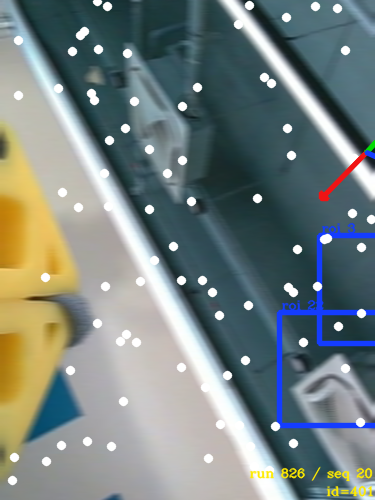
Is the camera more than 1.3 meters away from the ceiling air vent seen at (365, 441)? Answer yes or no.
yes
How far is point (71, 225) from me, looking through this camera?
Roughly 0.82 meters.
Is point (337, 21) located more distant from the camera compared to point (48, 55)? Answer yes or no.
no
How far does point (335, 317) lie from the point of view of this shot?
It's 3.17 meters away.
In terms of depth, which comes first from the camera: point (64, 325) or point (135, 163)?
Point (64, 325), it seems.
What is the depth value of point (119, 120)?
I'd say 4.04 meters.
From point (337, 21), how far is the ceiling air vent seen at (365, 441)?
I get 2.33 meters.
